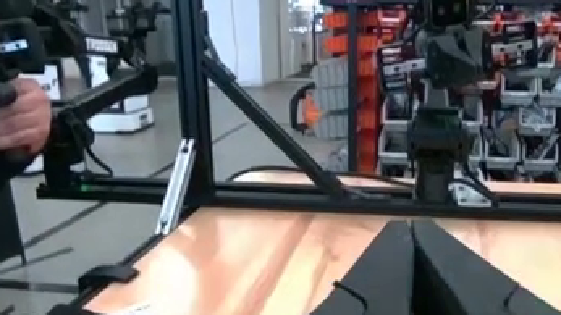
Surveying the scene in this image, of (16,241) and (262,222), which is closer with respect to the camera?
(262,222)

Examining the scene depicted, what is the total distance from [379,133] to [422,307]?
104.69 inches

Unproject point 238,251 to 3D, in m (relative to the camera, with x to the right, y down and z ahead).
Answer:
(-0.052, 0.122, 0.700)

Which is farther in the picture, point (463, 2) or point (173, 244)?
point (173, 244)

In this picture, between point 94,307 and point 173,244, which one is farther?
point 173,244

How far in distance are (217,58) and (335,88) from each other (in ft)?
6.91

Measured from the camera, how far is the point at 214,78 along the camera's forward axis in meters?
0.81

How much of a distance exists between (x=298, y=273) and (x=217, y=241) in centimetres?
14.9

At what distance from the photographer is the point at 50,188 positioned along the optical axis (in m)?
0.93

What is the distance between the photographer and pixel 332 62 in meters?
2.84

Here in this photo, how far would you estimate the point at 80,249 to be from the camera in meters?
2.73

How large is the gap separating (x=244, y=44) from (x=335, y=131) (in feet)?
7.99

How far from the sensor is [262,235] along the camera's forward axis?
2.461ft

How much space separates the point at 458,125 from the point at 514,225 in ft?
0.57

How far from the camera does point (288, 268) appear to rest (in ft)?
2.12

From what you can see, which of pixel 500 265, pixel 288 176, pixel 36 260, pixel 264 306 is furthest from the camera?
pixel 36 260

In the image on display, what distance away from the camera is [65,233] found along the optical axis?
2.92 m

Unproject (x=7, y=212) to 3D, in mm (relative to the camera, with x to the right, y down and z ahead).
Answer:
(-1241, 252, 2610)

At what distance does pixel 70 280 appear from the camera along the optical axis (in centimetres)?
240.9

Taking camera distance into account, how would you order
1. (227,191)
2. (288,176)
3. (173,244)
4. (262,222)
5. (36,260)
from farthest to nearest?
(36,260), (288,176), (227,191), (262,222), (173,244)

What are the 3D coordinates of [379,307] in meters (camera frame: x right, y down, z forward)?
(0.013, 0.019, 0.066)

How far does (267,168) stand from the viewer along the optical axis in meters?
1.03

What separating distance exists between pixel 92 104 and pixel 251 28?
4329 millimetres
